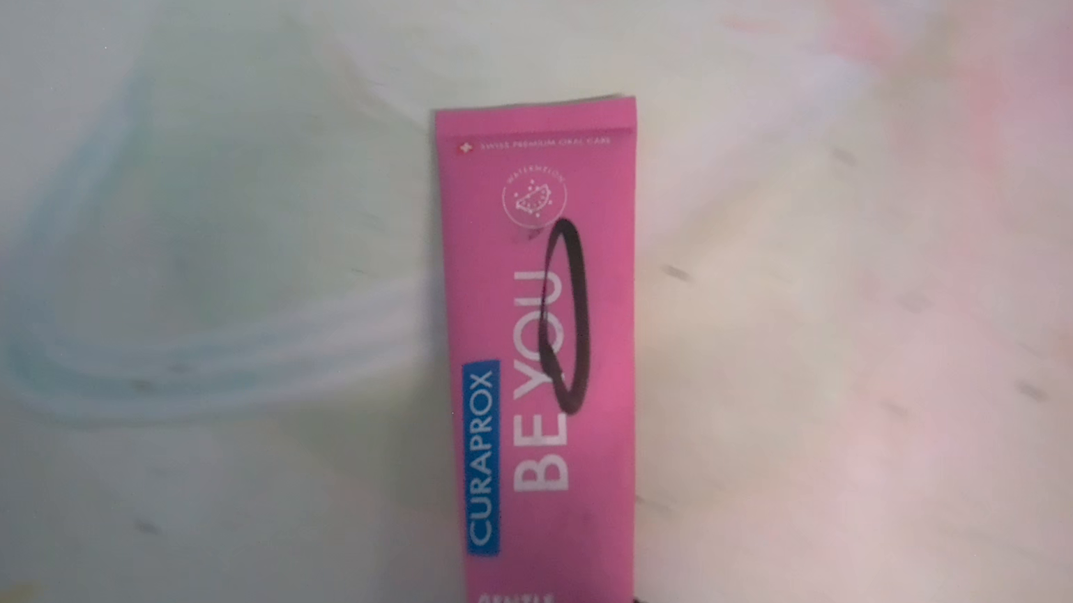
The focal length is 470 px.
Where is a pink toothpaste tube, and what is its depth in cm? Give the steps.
Location: (533, 164)
Endpoints: (452, 416), (634, 416)
Size in pixels = 634 − 452 = 182 px
Actual size ≈ 3.5 cm
Distance from the camera = focal length × actual size / size in pixels = 470 × 3.5 / 182 = 9.0 cm
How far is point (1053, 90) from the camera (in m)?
0.11
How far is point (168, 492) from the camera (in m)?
0.10
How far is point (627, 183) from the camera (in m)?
0.10
